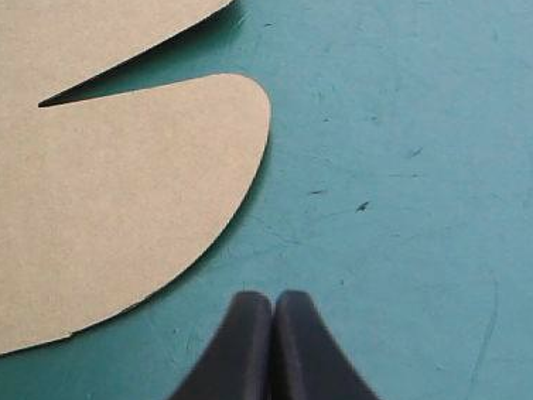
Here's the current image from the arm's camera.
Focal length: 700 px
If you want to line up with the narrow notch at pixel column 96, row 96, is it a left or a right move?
left
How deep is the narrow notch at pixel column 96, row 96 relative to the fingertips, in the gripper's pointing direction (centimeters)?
18.5cm
